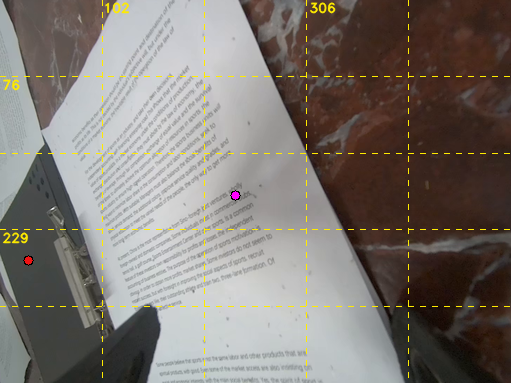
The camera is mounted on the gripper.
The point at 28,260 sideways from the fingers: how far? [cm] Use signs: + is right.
-31

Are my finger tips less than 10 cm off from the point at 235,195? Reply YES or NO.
YES

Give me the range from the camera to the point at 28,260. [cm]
31

